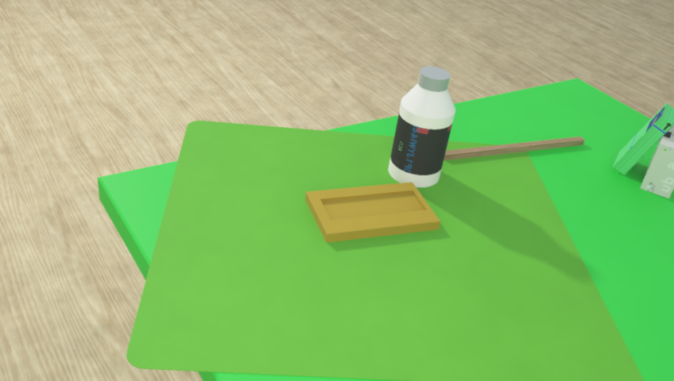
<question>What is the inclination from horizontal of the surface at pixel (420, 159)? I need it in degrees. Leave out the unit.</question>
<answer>90</answer>
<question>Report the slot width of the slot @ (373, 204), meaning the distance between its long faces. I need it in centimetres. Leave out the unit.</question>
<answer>3</answer>
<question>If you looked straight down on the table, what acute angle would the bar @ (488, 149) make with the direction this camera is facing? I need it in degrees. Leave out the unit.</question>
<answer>64</answer>
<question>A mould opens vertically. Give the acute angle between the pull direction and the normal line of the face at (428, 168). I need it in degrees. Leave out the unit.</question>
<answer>90</answer>
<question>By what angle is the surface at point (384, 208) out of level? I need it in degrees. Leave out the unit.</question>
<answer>0</answer>
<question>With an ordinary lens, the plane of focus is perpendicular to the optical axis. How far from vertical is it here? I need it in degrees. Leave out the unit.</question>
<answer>34</answer>
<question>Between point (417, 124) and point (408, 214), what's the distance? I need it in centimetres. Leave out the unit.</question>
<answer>9</answer>
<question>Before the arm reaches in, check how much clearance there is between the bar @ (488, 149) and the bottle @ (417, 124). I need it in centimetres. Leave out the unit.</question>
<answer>2</answer>
